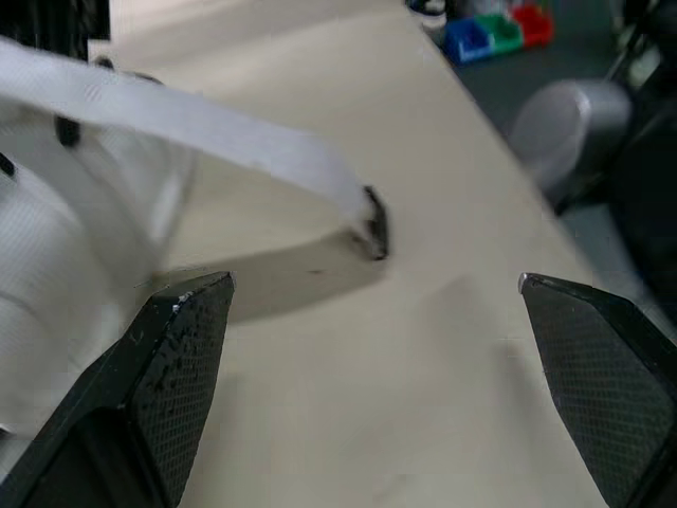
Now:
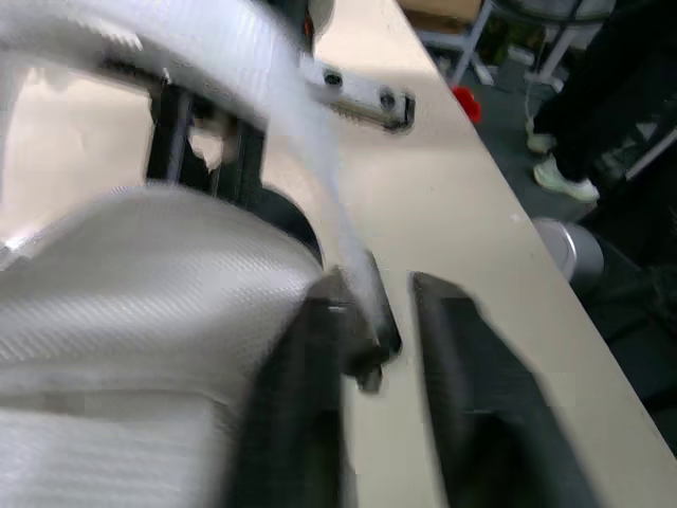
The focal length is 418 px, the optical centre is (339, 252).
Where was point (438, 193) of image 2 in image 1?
[342, 55]
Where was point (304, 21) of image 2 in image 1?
out of view
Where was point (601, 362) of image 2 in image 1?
[500, 159]
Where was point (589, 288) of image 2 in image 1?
[619, 143]
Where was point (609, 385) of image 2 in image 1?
[505, 178]
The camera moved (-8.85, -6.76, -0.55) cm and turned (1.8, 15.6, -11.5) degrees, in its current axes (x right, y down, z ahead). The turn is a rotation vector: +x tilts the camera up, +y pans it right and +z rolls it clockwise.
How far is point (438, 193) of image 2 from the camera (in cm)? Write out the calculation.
Same point in image 1: (342, 55)
Lens distortion: small
Without the rotation = (342, 55) rotated by (-1.8, -15.6, 11.5) degrees = (266, 60)
Shift in x = 266 - 438 = -172 px
Pixels from centre = 266 - 339 = -73 px
Depth = (focal length * move right - pixels from centre * move ahead) / shift = (418 * (-8.85) - (-73) * (-0.55)) / (-172) = (-3699.3 - 40.15) / (-172) = -3739.45 / (-172) = 21.7 cm
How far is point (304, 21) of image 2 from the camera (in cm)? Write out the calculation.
Same point in image 1: out of view, so can't triangulate
Estimated depth: about 11.4 cm
